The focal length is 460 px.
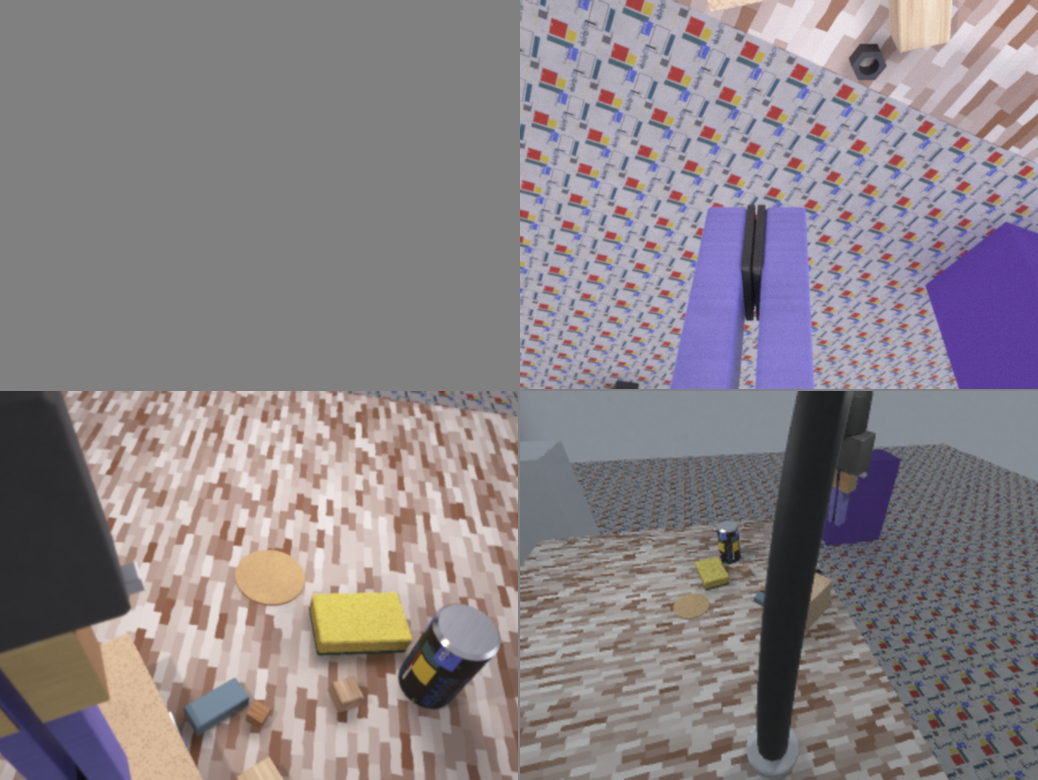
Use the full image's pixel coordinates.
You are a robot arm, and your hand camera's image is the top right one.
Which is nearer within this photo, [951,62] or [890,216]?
[951,62]

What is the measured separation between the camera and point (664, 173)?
1690 millimetres

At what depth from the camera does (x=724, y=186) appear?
1756 mm

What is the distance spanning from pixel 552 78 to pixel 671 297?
124.7 centimetres

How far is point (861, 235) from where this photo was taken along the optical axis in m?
2.019

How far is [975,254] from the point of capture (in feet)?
6.900

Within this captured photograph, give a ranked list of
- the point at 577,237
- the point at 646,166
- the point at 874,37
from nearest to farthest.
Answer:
the point at 874,37 → the point at 646,166 → the point at 577,237

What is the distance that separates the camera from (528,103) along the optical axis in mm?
1443

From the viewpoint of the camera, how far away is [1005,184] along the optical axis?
183.9 cm

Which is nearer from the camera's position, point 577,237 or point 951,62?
point 951,62

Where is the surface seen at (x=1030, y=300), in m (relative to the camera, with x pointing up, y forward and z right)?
(-0.409, 1.797, 0.972)

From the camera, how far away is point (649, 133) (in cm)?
155.4

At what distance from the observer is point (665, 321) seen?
244.5 cm

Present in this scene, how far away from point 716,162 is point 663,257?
0.619 meters

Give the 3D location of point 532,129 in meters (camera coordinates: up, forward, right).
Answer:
(0.212, 1.514, -0.806)

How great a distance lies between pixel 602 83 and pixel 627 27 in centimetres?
20.9

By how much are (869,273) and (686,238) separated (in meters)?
0.891

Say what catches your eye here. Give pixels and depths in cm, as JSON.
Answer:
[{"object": "nut", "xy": [871, 69], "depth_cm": 38.9}]
